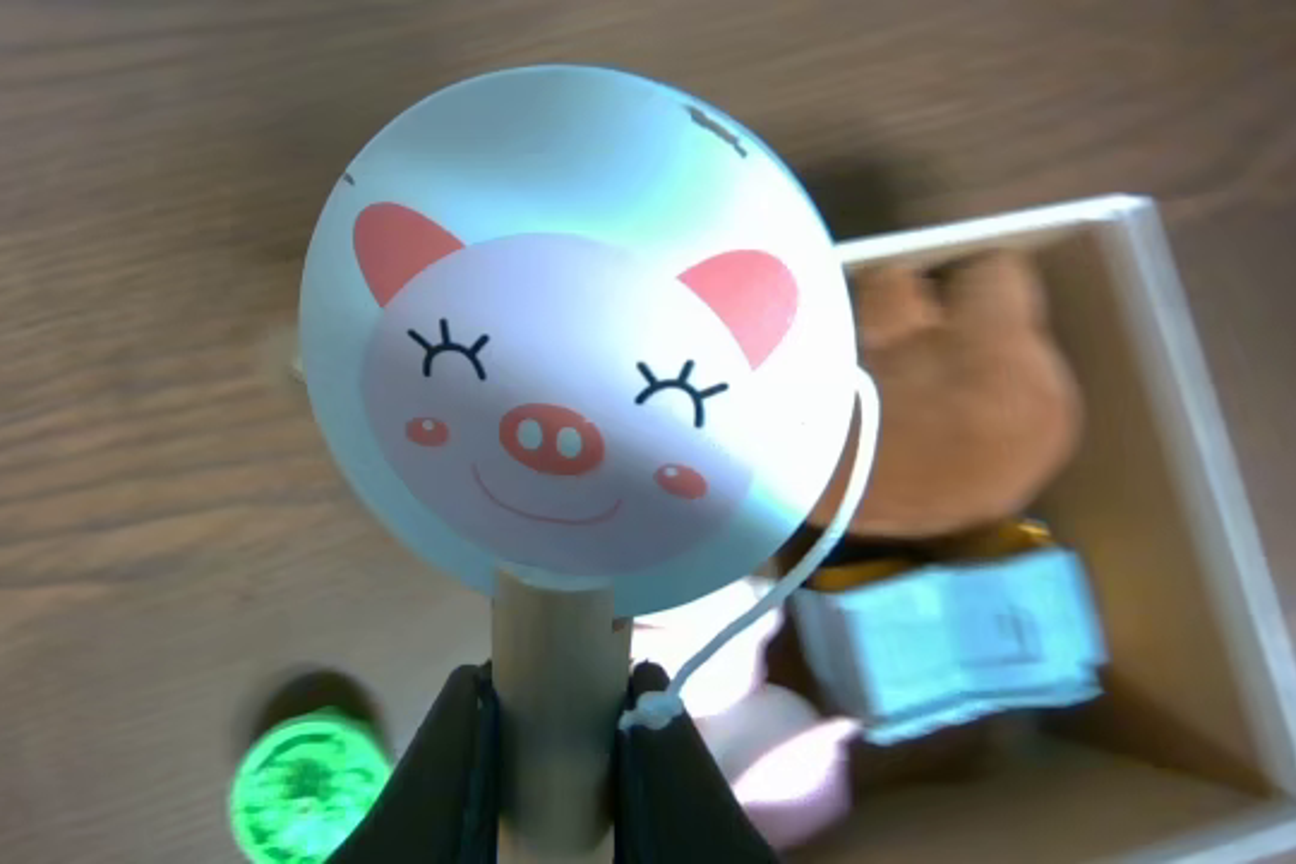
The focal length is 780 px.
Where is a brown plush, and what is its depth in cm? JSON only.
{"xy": [956, 349], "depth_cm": 23.7}
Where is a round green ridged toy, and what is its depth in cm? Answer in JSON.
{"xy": [315, 766], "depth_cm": 25.7}
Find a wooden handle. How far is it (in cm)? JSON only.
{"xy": [562, 637], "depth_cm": 7.9}
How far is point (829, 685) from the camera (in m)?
0.263
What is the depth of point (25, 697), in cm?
27.3
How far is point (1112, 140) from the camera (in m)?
0.349
